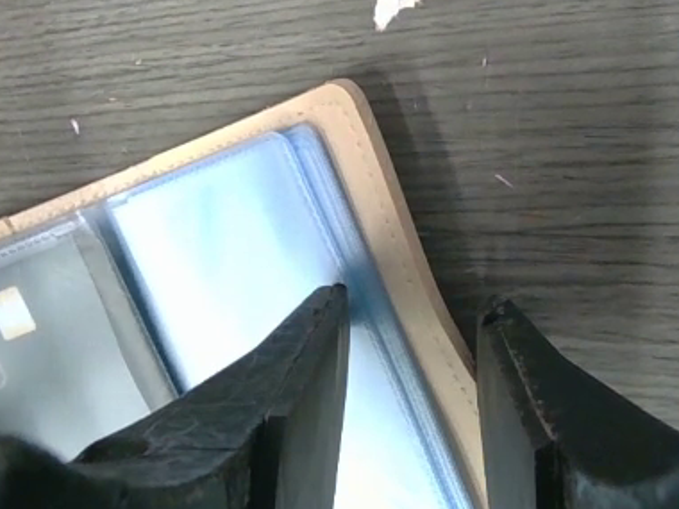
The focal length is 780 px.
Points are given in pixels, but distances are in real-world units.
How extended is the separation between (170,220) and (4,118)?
0.185 ft

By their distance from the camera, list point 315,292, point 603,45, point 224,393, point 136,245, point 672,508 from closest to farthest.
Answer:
point 672,508 < point 224,393 < point 603,45 < point 315,292 < point 136,245

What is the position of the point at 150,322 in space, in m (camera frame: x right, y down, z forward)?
(-0.040, 0.015, 0.175)

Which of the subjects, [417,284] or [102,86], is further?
[102,86]

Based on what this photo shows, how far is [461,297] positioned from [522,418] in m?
0.066

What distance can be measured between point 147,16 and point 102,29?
0.48 inches

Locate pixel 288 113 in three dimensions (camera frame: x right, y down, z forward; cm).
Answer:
(-0.9, -2.7, 14.7)

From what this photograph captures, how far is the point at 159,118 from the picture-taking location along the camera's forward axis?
0.167m

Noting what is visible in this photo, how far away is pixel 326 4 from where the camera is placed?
0.465 feet

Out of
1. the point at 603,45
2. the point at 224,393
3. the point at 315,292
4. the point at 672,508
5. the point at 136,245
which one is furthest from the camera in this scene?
the point at 136,245

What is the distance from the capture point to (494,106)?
0.439 feet

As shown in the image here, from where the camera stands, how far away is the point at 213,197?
0.156 metres

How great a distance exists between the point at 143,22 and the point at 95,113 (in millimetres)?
25

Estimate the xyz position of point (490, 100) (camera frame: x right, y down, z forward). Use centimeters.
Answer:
(2.7, -2.7, 13.4)

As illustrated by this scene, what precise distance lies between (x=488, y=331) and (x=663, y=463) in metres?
0.051

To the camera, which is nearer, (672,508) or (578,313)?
(672,508)

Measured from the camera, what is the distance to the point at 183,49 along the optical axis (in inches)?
6.26

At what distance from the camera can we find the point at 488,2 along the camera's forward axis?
0.420ft

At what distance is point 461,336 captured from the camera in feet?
0.503

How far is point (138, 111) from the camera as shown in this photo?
170 millimetres

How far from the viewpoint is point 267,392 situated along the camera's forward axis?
0.316ft

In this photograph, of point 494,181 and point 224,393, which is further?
point 494,181
